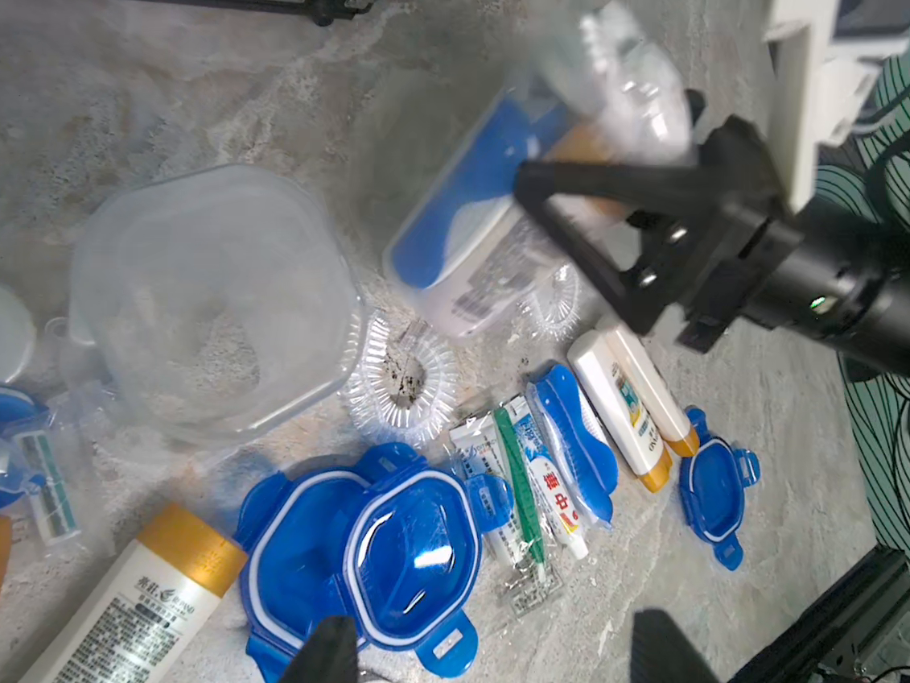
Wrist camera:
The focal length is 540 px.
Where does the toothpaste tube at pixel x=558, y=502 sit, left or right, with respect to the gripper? right
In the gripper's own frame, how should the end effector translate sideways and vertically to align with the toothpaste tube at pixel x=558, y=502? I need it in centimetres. 4 centimetres right, 17 centimetres down
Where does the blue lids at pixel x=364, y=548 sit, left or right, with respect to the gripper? left
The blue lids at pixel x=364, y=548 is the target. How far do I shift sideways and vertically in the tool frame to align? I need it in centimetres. 6 centimetres left, 13 centimetres down
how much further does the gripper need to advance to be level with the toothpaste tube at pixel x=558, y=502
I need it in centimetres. 21 centimetres
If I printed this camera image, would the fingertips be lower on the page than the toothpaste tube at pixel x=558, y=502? yes
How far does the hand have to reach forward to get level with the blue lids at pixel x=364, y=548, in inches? 5 inches
